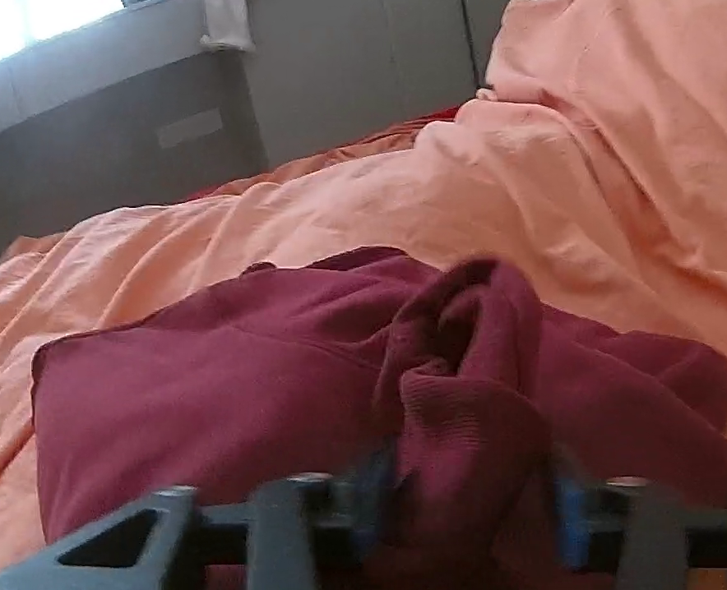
The range from the camera to pixel (494, 104) is 0.68 m.
Measured from the camera, the farther of pixel (26, 292) and pixel (334, 103) is pixel (334, 103).
The depth of pixel (261, 256) is 0.51 m.
